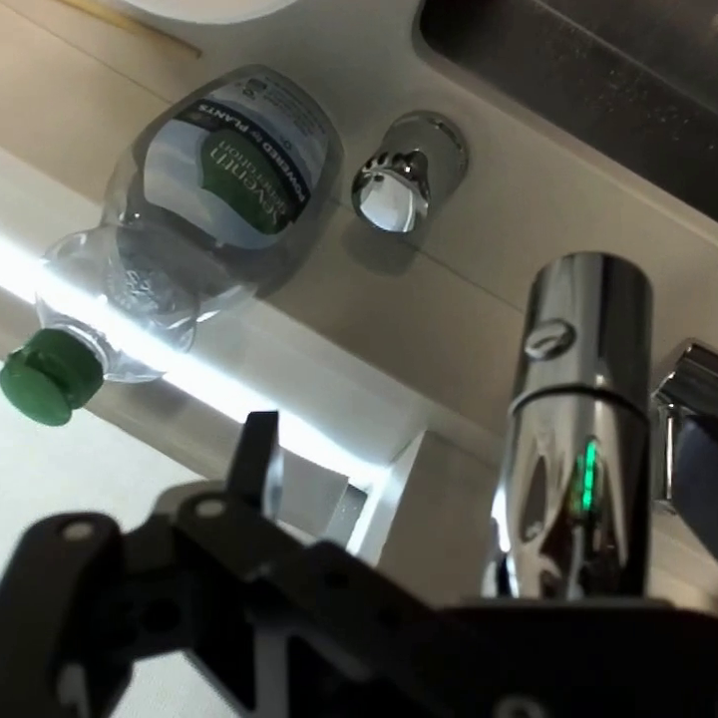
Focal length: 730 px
depth of the tap at (599, 382):
15.3 centimetres
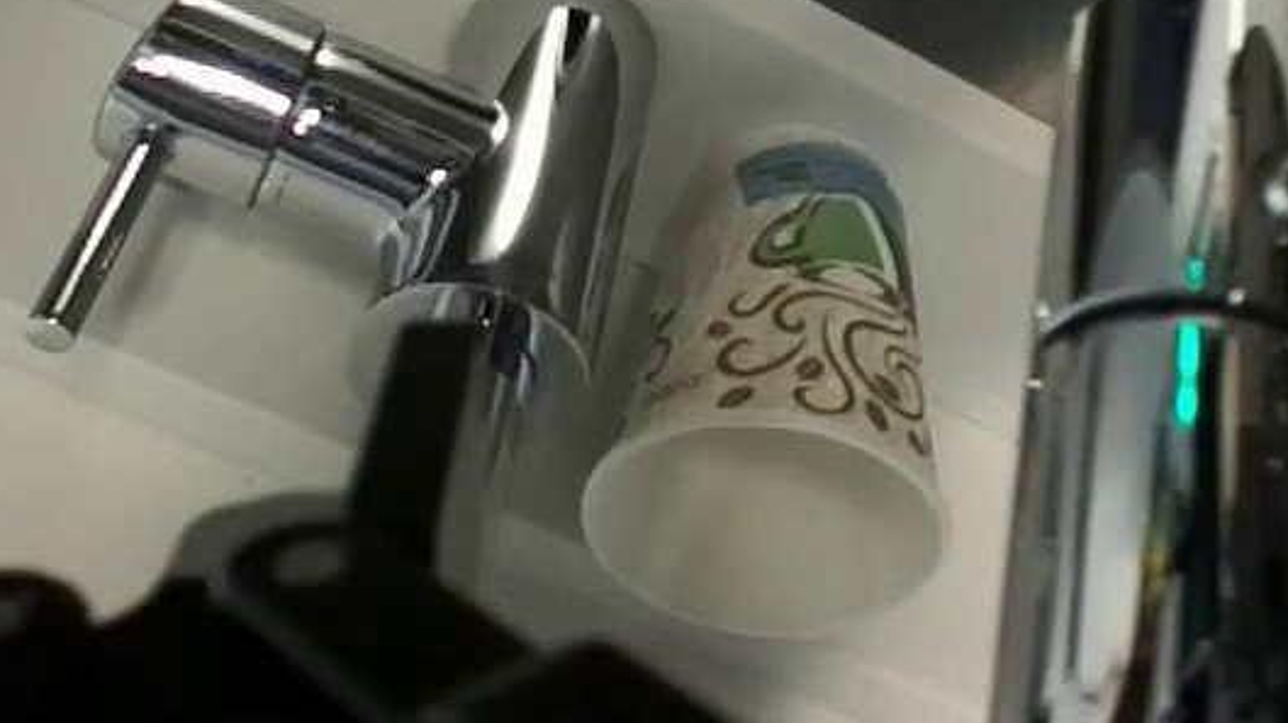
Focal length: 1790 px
depth of the cup at (758, 505):
43.4 centimetres
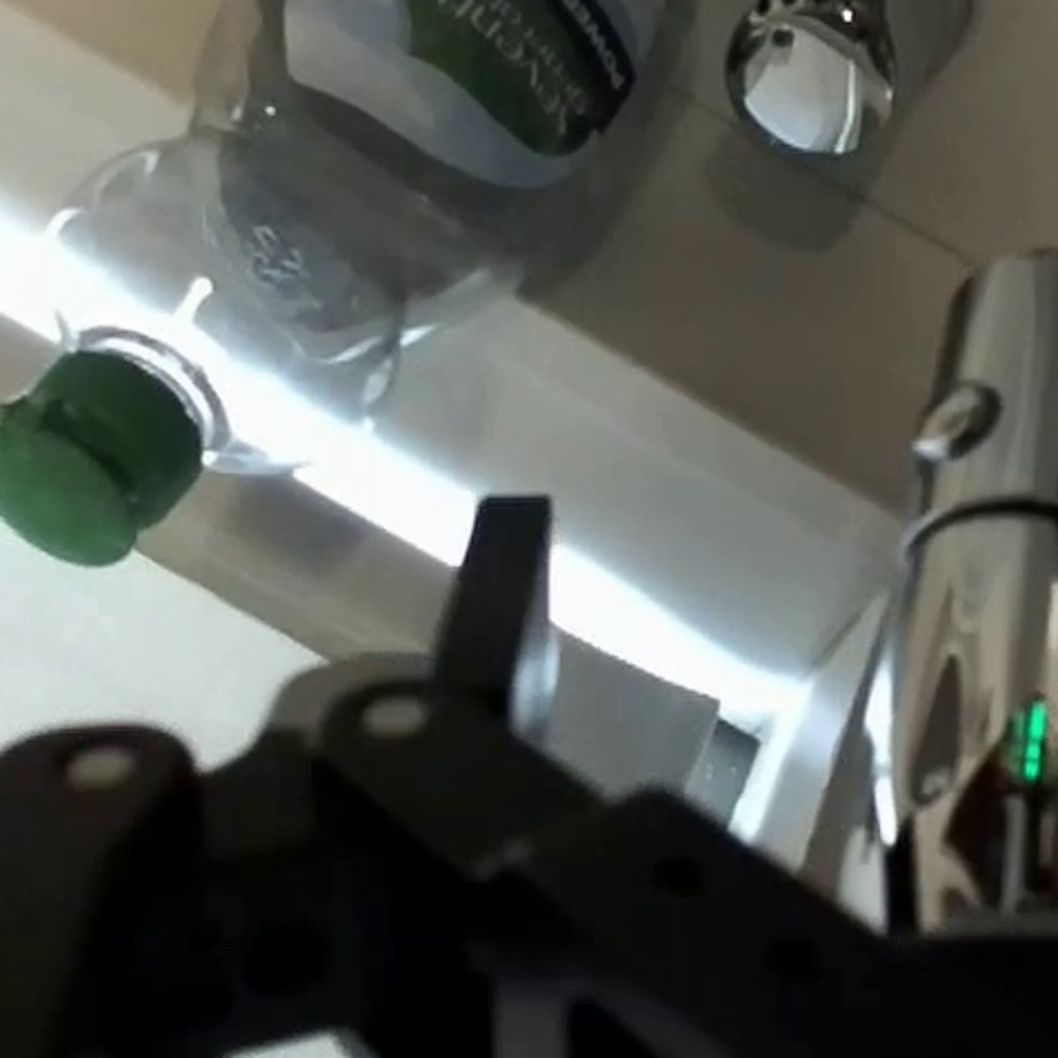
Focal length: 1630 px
depth of the green cap at (90, 458):
25.2 centimetres
